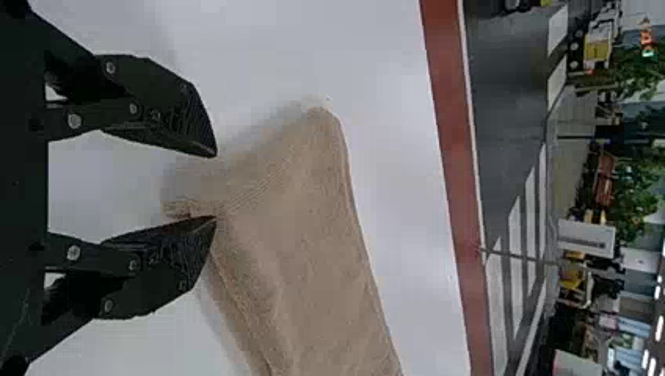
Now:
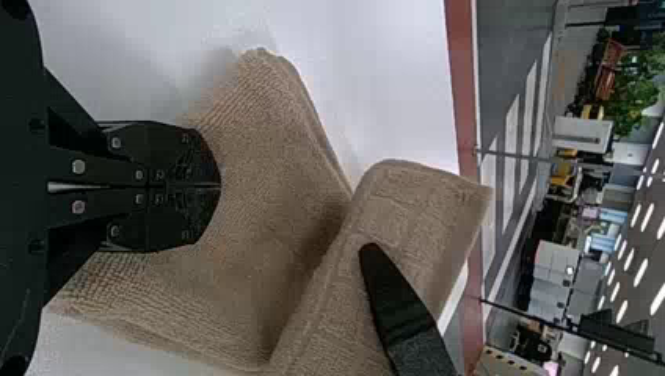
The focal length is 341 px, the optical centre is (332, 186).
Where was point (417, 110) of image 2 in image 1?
[420, 222]
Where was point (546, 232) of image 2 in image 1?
[562, 340]
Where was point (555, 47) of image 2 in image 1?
[551, 156]
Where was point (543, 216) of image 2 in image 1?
[557, 322]
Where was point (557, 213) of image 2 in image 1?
[572, 320]
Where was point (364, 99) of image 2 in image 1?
[382, 216]
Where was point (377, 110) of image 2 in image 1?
[390, 223]
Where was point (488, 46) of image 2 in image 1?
[487, 153]
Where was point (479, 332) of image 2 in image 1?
out of view
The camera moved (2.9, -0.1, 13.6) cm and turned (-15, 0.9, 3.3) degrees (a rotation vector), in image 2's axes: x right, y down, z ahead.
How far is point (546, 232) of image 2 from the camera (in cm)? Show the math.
Match in image 1: (562, 340)
Lens distortion: small
With the camera's turn undone = (562, 340) rotated by (15, -0.9, -3.3) degrees = (544, 229)
Disparity in y = 229 - 232 = -3 px, too small to triangulate
Depth ~ 794.8 cm
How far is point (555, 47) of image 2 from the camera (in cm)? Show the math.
Match in image 1: (551, 156)
Lens distortion: small
With the camera's turn undone = (551, 156) rotated by (15, -0.9, -3.3) degrees = (553, 49)
Disparity in x = 553 - 555 = -2 px, too small to triangulate
Depth ~ 575.4 cm
